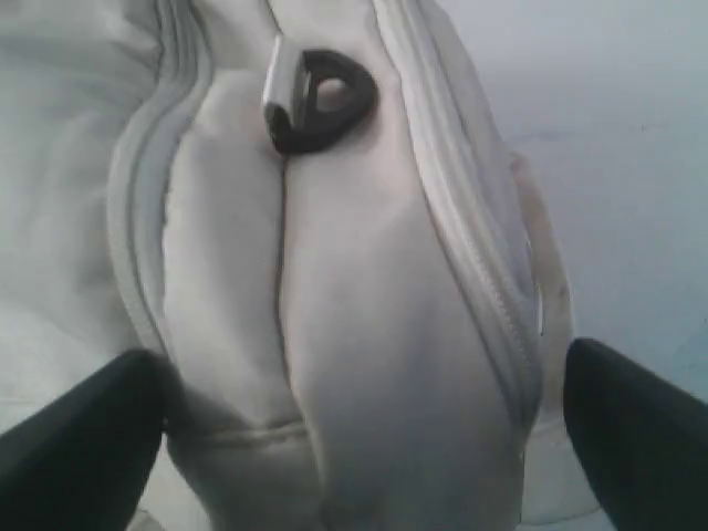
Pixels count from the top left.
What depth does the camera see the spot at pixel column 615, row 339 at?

about 27 cm

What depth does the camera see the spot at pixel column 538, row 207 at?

about 31 cm

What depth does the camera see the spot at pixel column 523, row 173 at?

about 33 cm

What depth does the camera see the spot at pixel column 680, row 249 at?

about 29 cm

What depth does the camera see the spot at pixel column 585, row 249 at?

about 29 cm

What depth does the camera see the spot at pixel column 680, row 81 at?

about 34 cm

